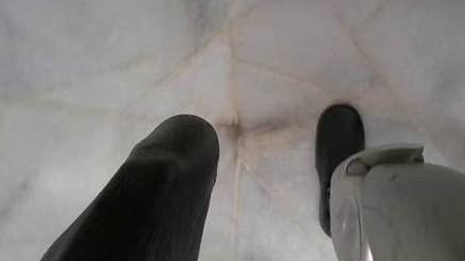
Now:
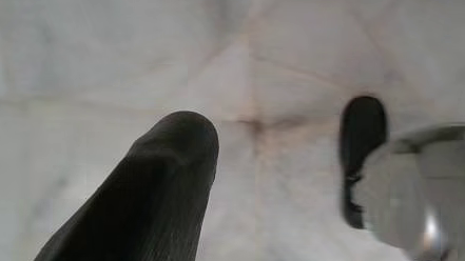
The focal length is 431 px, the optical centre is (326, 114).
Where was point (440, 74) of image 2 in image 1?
[424, 79]
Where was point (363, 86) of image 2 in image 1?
[346, 91]
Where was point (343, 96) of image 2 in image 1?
[325, 100]
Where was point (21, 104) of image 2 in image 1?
out of view
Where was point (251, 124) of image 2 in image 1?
[231, 127]
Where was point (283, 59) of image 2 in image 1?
[264, 61]
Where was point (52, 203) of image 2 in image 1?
[14, 208]
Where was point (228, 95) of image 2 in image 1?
[206, 97]
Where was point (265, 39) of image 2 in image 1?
[245, 40]
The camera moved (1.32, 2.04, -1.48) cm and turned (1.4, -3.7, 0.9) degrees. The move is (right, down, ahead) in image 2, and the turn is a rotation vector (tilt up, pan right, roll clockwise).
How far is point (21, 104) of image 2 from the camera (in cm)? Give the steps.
Same point in image 1: out of view, so can't triangulate
Depth ~ 62.7 cm
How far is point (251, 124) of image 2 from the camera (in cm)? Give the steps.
Same point in image 1: (231, 127)
Lens distortion: small
With the camera's turn undone = (231, 127) rotated by (-1.4, 3.7, -0.9) degrees = (260, 139)
Parallax in y = 139 - 124 = 15 px
Pixels from centre = 139 - 114 = 25 px
Depth = (focal length * move down - pixels from centre * move ahead) / parallax = (431 * 2.04 - 25 * (-1.48)) / 15 = (879.24 - (-37)) / 15 = 916.24 / 15 = 61.1 cm
